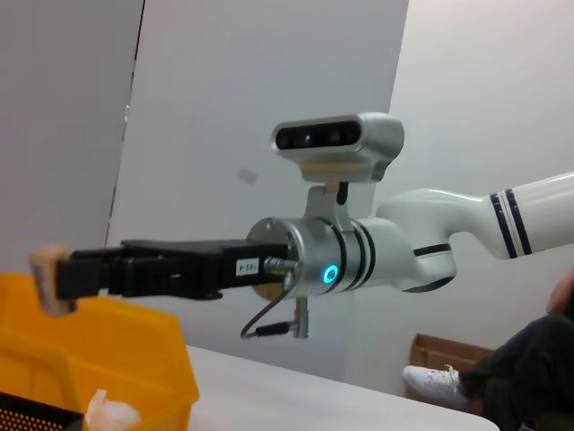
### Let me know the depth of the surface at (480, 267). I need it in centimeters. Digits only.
284.7

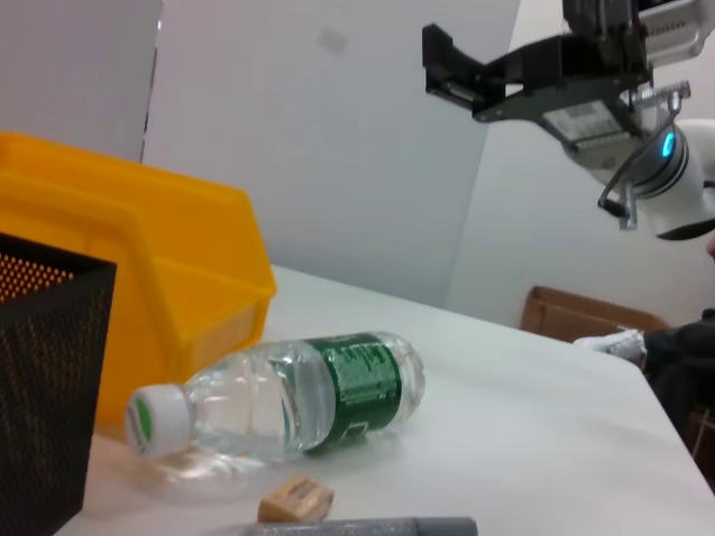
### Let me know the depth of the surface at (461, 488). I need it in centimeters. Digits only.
38.5

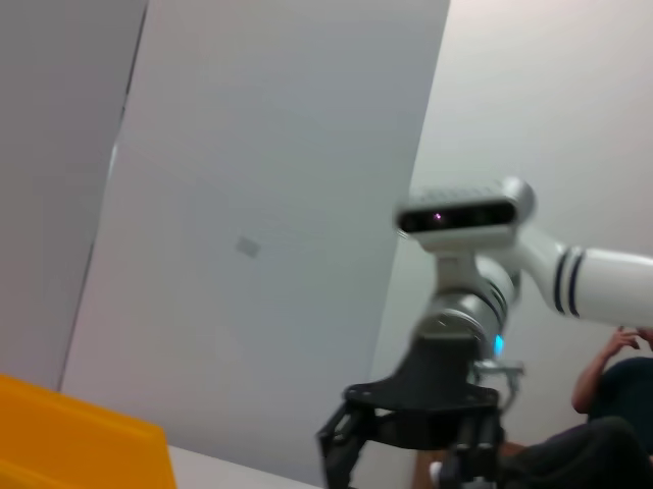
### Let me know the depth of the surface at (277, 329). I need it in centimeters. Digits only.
86.4

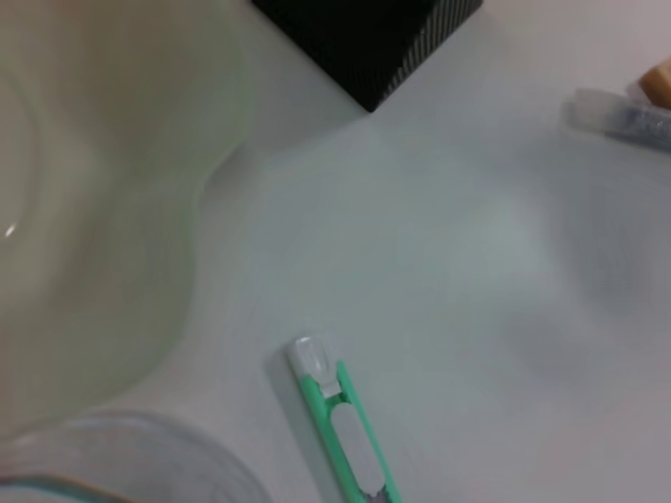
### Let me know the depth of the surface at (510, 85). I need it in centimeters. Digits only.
26.3

